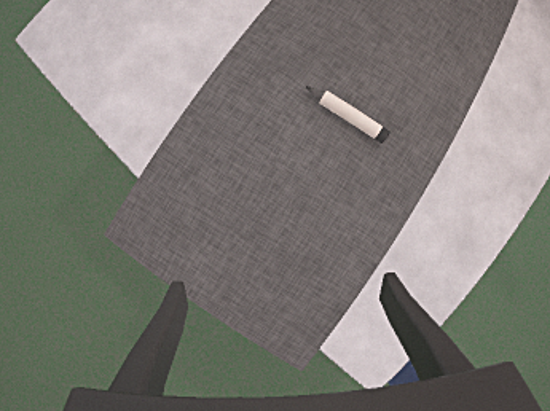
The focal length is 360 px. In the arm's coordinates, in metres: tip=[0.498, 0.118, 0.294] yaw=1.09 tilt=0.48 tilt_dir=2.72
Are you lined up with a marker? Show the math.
Marker: at (349, 113)
Where the gripper would land: (276, 243)
Error right in the picture ≈ 0.090 m
Error up in the picture ≈ 0.148 m
Picture right, in the arm's axes = (cos(yaw), sin(yaw)) = (cos(1.09), sin(1.09)) = (0.462, 0.887)
Picture up, in the arm's axes = (-sin(yaw), cos(yaw)) = (-0.887, 0.462)
Move = error right × picture right + error up × picture up = 0.090 × (0.462, 0.887) + 0.148 × (-0.887, 0.462) = (-0.090, 0.148) m
New position = tip + move = (0.498, 0.118) + (-0.090, 0.148) = (0.408, 0.266) m
Distance to move = √((-0.090)² + 0.148²) = 0.173 m
Lined up (within 0.02 m)? 0.173 ≥ 0.02, so no
